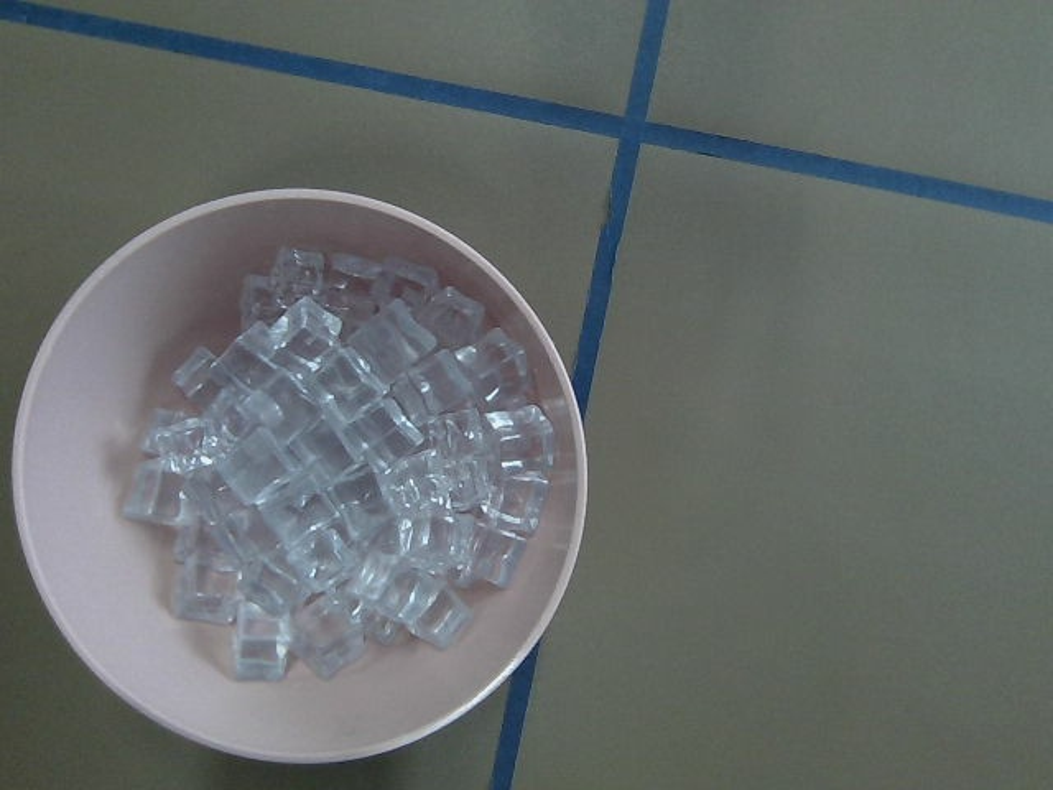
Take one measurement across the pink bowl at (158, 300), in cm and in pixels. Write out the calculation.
True size ≈ 20.0 cm
Edge pixels: (13, 475), (584, 475)
Apparent size = 584 − 13 = 571 px
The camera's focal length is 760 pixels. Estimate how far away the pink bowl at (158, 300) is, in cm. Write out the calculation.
Depth = focal length × true size / apparent size = 760 × 20.0 / 571 = 26.6 cm
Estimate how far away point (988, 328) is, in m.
0.356
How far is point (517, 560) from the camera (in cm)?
31.2
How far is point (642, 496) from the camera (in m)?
0.360
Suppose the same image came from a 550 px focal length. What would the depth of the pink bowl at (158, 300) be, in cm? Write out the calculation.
Depth = focal length × true size / apparent size = 550 × 20.0 / 571 = 19.3 cm
